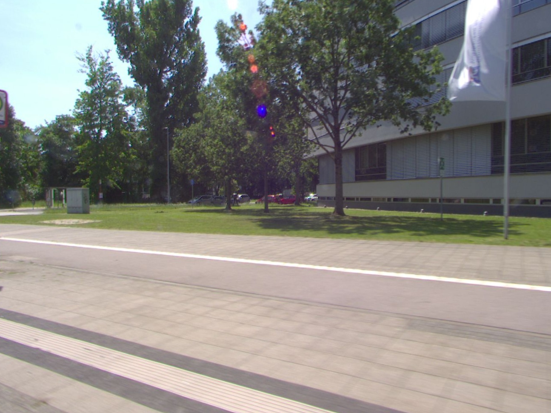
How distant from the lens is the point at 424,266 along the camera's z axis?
6.93m

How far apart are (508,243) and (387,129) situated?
2011 cm

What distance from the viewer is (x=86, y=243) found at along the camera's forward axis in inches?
446

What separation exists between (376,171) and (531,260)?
23.9m

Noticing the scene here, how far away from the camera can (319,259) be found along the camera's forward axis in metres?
7.85

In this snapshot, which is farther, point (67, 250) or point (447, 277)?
point (67, 250)

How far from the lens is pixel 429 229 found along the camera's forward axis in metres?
12.9

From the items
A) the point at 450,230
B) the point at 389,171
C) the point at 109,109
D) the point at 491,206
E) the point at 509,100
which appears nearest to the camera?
the point at 509,100

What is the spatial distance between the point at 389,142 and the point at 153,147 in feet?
174

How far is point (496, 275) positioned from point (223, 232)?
8.36 meters

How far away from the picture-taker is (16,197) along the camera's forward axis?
5133 centimetres

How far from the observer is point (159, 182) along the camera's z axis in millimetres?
65870

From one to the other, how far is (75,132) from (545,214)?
229 ft

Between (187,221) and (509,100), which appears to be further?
(187,221)

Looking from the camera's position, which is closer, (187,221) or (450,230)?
(450,230)

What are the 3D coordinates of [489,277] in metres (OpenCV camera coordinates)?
(3.15, 1.01, 6.05)

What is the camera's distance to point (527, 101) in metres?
19.4

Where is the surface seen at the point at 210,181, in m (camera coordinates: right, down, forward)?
(-5.84, -2.15, 37.81)

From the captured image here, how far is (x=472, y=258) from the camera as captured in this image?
746 cm

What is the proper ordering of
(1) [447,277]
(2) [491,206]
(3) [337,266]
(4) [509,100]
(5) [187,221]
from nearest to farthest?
(1) [447,277], (3) [337,266], (4) [509,100], (5) [187,221], (2) [491,206]

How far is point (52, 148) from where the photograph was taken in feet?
219

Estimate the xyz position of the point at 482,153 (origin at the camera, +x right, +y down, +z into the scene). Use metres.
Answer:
(11.23, -2.77, 22.29)

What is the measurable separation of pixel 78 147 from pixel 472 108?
180 feet
